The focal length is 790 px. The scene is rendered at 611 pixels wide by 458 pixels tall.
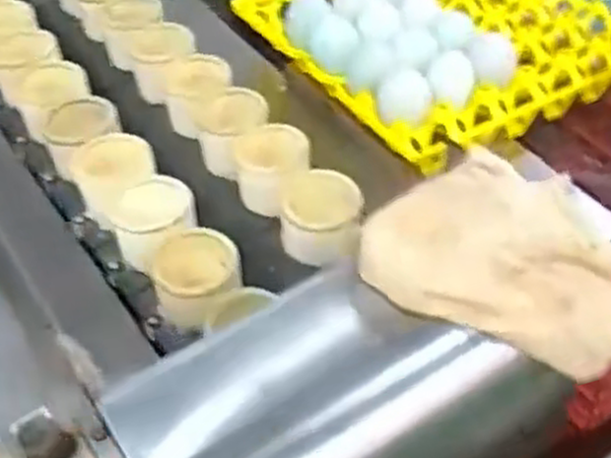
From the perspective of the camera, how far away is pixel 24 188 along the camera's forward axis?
115.7cm

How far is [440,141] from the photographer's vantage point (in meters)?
0.65

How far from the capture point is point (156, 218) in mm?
610

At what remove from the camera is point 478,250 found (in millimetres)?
491

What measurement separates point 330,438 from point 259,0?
49.6 centimetres

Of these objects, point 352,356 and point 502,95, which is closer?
point 352,356

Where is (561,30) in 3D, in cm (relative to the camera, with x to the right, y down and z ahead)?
(24.8, -19.1, 76.9)

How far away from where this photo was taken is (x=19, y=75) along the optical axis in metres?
0.77

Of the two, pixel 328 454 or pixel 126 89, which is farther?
pixel 126 89

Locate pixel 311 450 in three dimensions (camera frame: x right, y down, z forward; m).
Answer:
(0.004, 0.136, 0.473)

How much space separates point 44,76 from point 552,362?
1.723ft

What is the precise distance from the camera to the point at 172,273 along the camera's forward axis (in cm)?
57.0

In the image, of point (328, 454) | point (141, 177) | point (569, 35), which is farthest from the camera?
point (569, 35)

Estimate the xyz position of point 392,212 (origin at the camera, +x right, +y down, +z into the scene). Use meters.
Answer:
(0.058, -0.010, 0.519)

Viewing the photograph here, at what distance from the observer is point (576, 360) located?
506 mm

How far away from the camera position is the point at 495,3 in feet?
2.61

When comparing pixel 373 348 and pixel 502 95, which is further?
pixel 502 95

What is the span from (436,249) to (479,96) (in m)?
0.23

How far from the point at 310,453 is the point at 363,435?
0.111 ft

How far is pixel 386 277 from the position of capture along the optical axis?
485 mm

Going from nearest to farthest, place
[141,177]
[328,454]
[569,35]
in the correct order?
[328,454] < [141,177] < [569,35]

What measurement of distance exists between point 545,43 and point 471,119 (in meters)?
0.15

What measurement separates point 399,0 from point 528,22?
12.8 cm
